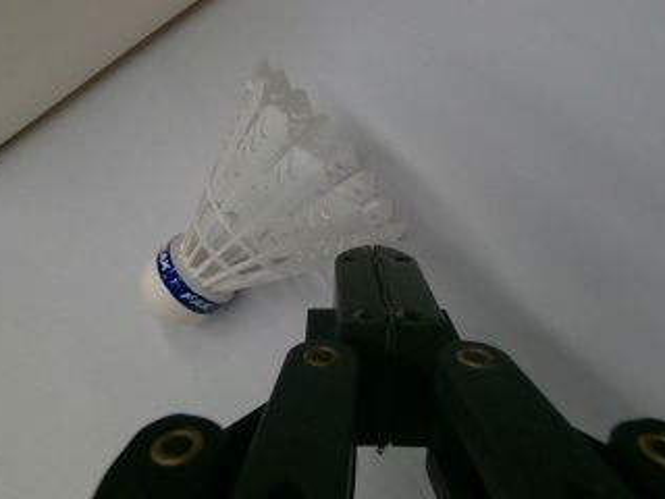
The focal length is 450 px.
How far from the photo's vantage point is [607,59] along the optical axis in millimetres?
151

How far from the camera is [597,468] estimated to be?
5.1cm

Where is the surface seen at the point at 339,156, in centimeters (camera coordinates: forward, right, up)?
(11.1, 0.2, 2.3)

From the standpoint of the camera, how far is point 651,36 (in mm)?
150

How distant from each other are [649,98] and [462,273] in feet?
0.267

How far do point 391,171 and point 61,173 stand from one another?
151mm

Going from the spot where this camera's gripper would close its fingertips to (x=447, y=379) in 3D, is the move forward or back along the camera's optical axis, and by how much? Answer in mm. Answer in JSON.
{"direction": "back", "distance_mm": 44}

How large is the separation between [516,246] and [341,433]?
9.6 centimetres

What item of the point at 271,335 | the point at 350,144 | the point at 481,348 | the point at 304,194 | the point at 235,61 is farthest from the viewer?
the point at 235,61

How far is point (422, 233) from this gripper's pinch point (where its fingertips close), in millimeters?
39

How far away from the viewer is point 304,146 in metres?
0.107

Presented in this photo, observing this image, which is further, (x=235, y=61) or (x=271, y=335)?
(x=235, y=61)

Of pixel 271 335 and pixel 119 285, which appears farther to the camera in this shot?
pixel 119 285

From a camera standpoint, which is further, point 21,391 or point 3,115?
point 3,115

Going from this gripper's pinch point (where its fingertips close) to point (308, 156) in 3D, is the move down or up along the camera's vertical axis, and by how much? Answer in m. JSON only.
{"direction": "up", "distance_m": 0.030}

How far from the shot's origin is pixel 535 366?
0.390ft

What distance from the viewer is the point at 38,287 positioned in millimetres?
176

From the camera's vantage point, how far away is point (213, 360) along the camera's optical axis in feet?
0.470

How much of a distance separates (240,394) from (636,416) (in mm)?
105

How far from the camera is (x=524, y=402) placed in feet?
0.204

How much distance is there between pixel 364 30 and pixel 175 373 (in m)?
0.152

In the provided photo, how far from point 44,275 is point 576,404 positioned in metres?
0.191

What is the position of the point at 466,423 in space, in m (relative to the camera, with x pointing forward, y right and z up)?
(0.061, 0.018, -0.024)

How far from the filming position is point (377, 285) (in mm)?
90

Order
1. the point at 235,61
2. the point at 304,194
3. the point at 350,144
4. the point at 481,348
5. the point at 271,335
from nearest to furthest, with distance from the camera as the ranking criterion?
the point at 481,348 → the point at 304,194 → the point at 271,335 → the point at 350,144 → the point at 235,61

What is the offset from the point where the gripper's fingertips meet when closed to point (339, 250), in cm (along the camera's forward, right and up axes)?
(1.5, -0.5, 0.8)

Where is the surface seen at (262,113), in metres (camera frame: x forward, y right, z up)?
(0.106, -0.016, 0.032)
